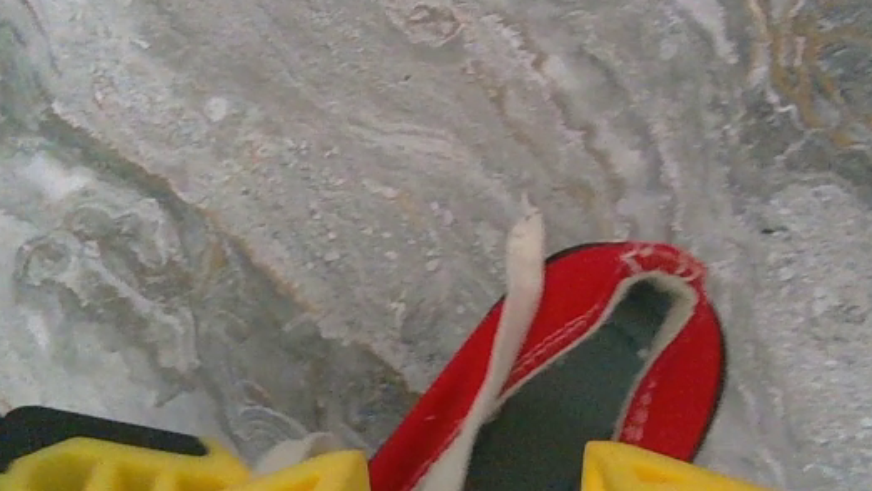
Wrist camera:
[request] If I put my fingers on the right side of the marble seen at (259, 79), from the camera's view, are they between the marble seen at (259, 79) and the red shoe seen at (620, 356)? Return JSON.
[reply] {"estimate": "yes"}
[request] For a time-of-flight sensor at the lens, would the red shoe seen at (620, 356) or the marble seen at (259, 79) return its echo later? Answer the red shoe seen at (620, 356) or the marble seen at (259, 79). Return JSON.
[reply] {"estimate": "the marble"}
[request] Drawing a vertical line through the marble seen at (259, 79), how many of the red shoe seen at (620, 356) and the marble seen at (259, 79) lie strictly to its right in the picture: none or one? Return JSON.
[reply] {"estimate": "one"}
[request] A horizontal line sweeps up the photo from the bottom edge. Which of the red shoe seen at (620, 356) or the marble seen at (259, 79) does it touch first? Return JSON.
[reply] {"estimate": "the red shoe"}
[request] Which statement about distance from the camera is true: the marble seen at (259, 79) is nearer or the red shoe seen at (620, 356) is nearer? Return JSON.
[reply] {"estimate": "the red shoe is nearer"}
